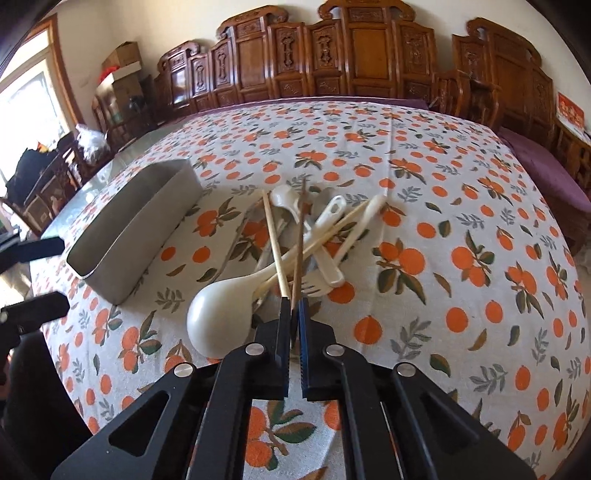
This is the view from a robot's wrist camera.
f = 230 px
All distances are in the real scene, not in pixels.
Q1. Please determine how far apart the spot at pixel (x=250, y=77) and the spot at pixel (x=224, y=269) are.
A1. About 142.1cm

Q2. Could you estimate how far the spot at pixel (x=215, y=94) is from the camera?
A2. About 124.1cm

Q3. Could you work out the distance between the spot at pixel (x=215, y=94) and the spot at pixel (x=313, y=386)?
A3. About 171.1cm

Q4. What is the distance between the camera and the spot at pixel (x=224, y=269)?
A4. About 20.0cm

Q5. From this vantage point, how far off is the spot at pixel (x=424, y=308)?
A5. About 14.5cm

Q6. Of the two, the spot at pixel (x=250, y=77) and the spot at pixel (x=355, y=325), which one is farther back?
A6. The spot at pixel (x=250, y=77)

Q7. Estimate how far from the lens the spot at pixel (x=313, y=386) is.
A7. About 6.6cm

